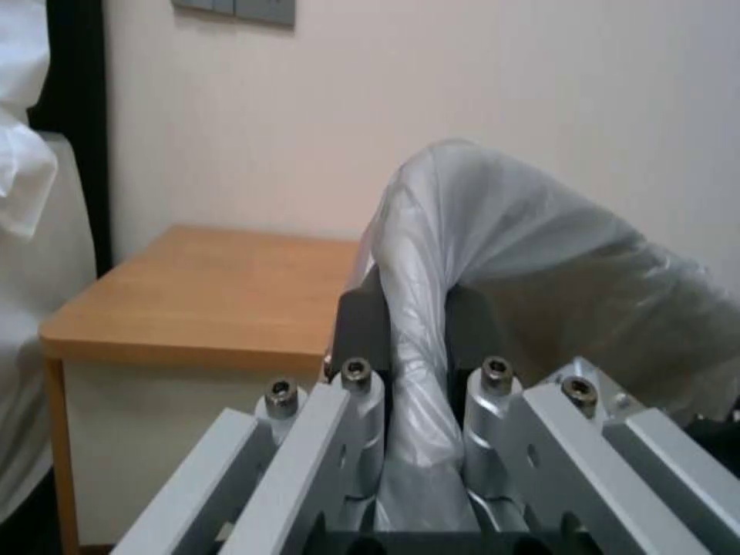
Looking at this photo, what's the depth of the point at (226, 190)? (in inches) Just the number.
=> 23.8
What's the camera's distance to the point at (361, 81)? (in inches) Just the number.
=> 23.5
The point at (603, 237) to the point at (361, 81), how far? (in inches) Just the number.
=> 20.3
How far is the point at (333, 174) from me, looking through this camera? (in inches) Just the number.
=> 24.5
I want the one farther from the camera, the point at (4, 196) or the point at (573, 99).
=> point at (573, 99)
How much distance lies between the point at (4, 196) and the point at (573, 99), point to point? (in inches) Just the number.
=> 30.2
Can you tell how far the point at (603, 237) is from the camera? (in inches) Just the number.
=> 5.6
